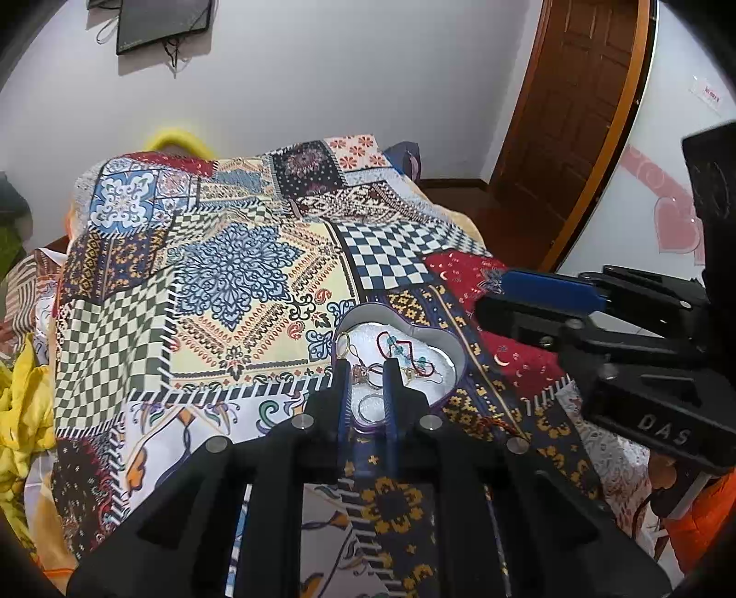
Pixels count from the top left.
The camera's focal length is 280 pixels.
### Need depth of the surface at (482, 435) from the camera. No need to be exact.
About 18 centimeters

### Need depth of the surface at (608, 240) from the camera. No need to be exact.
About 78 centimeters

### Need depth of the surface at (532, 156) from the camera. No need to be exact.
About 152 centimeters

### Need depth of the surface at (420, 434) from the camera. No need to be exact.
About 7 centimeters

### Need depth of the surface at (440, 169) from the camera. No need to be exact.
About 177 centimeters

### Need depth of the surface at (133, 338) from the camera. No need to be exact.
About 20 centimeters

